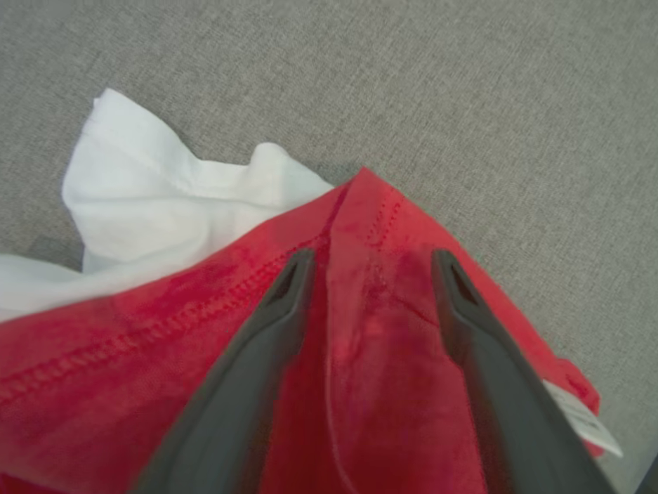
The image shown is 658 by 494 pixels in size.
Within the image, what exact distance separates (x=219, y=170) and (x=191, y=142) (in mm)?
15

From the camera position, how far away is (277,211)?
0.138 m

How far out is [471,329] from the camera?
0.248 feet

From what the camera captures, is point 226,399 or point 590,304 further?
point 590,304

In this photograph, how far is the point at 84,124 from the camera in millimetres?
134

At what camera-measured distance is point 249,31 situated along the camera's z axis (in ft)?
0.442

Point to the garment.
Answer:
(125, 178)

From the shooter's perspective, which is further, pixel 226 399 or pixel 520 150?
pixel 520 150

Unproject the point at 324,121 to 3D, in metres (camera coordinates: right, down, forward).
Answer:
(-0.002, -0.050, 0.139)

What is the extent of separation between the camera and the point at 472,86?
0.472 ft

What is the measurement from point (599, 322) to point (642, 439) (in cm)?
8.4

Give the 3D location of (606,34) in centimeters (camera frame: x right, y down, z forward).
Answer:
(13.2, -10.2, 14.5)

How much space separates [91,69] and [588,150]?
0.215 metres

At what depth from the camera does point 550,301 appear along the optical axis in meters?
0.151

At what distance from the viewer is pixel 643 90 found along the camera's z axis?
149 mm

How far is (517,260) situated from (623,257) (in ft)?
0.188

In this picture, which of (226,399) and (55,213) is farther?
(55,213)

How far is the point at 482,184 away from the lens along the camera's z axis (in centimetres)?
14.7
